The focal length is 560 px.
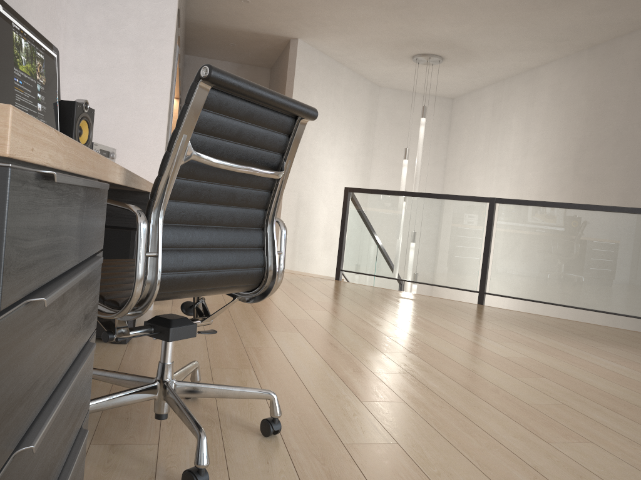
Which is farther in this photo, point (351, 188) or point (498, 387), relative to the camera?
point (351, 188)

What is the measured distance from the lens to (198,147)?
4.39 ft

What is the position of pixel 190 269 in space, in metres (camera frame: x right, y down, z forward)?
(-0.33, 0.08, 1.41)

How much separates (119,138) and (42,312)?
2.90 metres

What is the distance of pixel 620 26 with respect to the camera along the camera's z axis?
5.14 m

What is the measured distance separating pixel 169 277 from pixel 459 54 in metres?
5.91

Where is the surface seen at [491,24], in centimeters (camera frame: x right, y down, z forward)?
(167, -211, 540)

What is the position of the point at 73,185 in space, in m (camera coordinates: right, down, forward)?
(-0.32, -0.07, 0.72)

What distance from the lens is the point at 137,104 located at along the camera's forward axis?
3293 millimetres

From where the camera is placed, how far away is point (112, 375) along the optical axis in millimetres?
1648

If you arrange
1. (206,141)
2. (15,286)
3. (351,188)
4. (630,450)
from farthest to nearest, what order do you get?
(351,188)
(630,450)
(206,141)
(15,286)

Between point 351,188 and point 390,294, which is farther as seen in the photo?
point 351,188

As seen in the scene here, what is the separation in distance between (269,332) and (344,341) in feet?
1.38

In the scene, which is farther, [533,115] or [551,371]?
[533,115]

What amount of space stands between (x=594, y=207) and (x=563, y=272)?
0.60m

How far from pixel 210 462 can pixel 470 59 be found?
616 centimetres

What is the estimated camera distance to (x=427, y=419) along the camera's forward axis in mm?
1976

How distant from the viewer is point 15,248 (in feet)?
1.59

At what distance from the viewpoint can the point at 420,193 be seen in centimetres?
548

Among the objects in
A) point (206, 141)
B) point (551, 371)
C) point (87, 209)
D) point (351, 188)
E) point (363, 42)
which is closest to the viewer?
point (87, 209)

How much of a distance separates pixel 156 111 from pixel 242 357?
5.42 feet

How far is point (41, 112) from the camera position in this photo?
2.19 metres

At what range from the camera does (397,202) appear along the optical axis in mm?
5621
